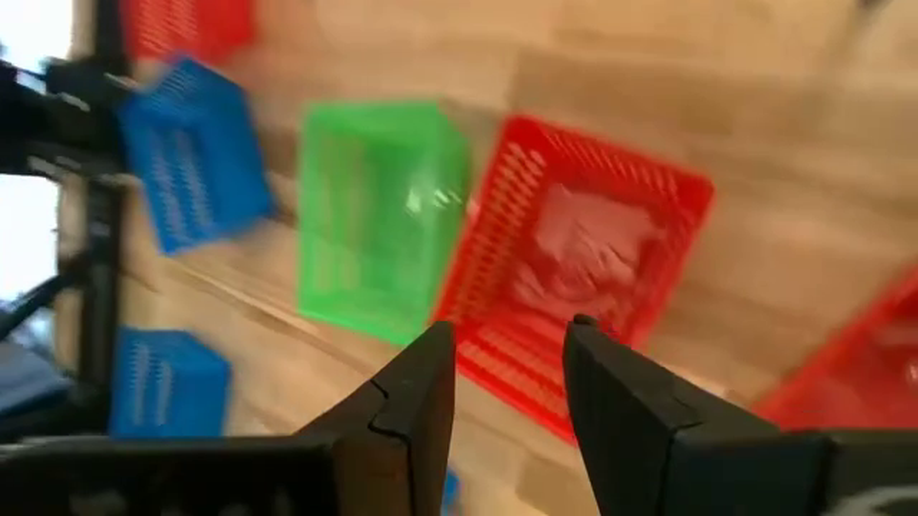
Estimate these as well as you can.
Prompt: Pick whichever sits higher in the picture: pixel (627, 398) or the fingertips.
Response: In the picture, the fingertips appear higher than pixel (627, 398).

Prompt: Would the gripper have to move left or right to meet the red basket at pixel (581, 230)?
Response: Right!

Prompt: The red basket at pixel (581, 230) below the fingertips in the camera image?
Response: No.

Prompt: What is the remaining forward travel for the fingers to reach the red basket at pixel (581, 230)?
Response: Around 7 in to go.

